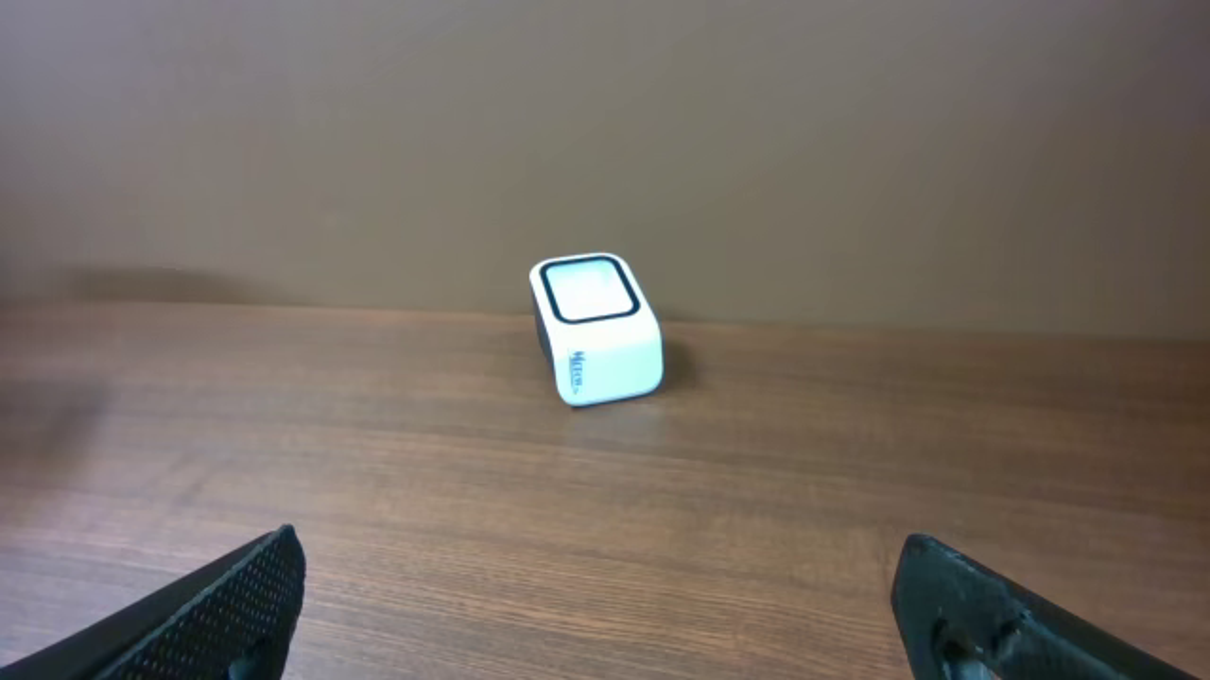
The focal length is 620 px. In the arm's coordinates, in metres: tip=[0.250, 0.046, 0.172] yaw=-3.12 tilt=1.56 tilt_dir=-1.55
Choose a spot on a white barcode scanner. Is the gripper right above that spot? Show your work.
White barcode scanner: at (598, 327)
Going straight down, the gripper lands: below the image
Offset right in the image: about -0.008 m
Offset up in the image: about 0.369 m
Image right, in the arm's axes = (cos(yaw), sin(yaw)) = (cos(-3.12), sin(-3.12)) = (-1.000, -0.022)
Image up, in the arm's axes = (-sin(yaw), cos(yaw)) = (0.022, -1.000)
Move = offset right * image right + offset up * image up = -0.008 * (-1.000, -0.022) + 0.369 * (0.022, -1.000) = (0.016, -0.369) m
Goal = tip + move = (0.250, 0.046) + (0.016, -0.369) = (0.266, -0.323) m
Length of the move = sqrt(0.016^2 + (-0.369)^2) = 0.369 m
Lined up (within 0.02 m)? 0.369 >= 0.02, so no
